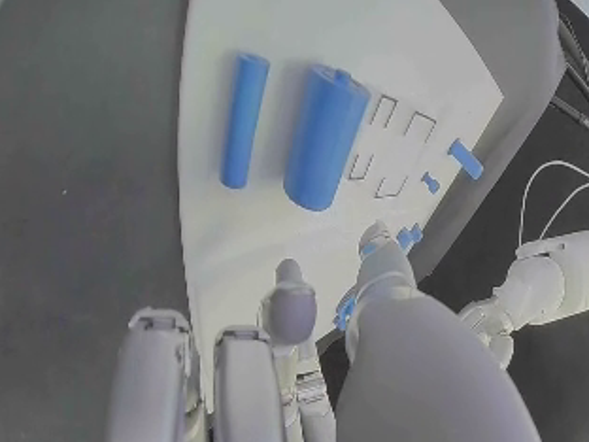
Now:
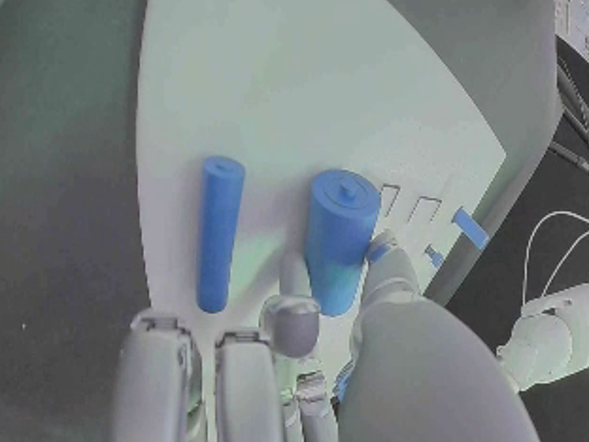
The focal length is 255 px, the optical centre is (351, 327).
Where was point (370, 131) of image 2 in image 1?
[371, 49]
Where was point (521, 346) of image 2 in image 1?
[515, 283]
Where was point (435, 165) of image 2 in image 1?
[430, 90]
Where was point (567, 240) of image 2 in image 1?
[565, 190]
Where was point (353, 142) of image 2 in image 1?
[357, 57]
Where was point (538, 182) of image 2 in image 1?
[540, 134]
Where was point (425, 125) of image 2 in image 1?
[421, 51]
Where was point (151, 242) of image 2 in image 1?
[187, 121]
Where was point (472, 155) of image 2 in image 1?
[468, 88]
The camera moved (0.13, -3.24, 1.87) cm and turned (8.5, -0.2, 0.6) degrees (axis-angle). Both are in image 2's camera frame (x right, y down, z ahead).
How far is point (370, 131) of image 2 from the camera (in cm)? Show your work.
Same point in image 1: (371, 49)
Lens distortion: too large to triangulate
Estimated depth ≈ 11.3 cm
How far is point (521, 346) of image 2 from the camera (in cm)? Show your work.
Same point in image 1: (515, 283)
Lens distortion: too large to triangulate
Estimated depth ≈ 34.7 cm
